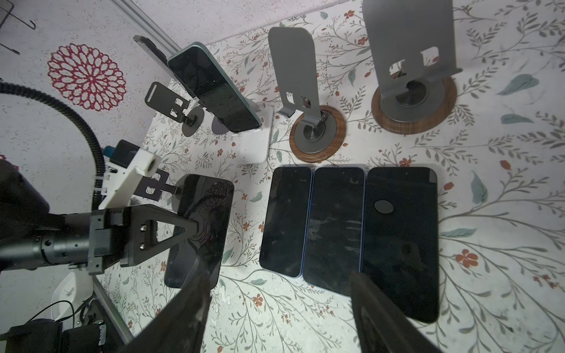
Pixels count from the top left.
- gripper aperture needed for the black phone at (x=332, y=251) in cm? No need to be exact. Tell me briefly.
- Around 7 cm, I'd say.
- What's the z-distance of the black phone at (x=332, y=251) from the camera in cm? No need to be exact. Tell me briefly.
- Roughly 25 cm from the viewpoint.
